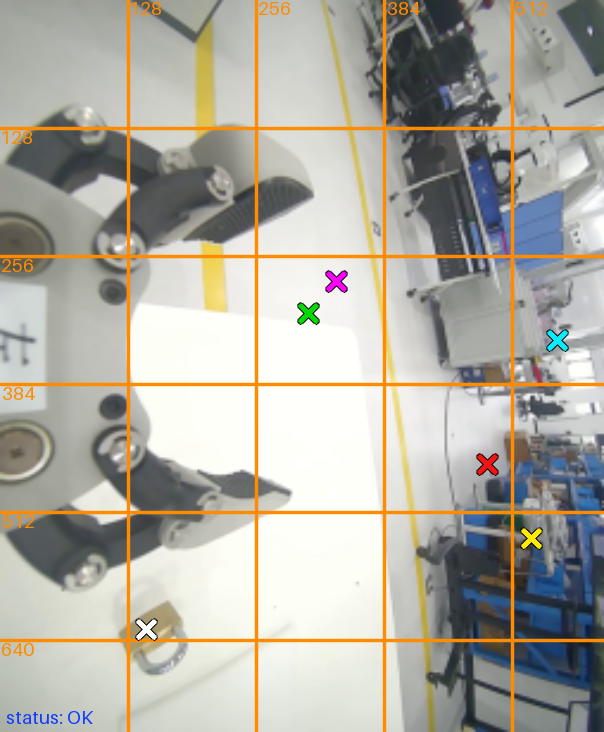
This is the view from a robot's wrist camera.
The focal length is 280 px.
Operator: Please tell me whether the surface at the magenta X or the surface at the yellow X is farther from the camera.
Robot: the surface at the yellow X
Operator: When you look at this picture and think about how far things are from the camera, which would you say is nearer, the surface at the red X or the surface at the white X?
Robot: The surface at the white X is closer to the camera.
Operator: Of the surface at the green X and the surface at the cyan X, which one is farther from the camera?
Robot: The surface at the cyan X, it's more distant.
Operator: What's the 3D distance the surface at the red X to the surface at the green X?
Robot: ~13.1 feet
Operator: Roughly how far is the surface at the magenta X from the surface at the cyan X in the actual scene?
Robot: roughly 7.5 feet
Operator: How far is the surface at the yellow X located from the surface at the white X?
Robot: Close to 10.8 feet.
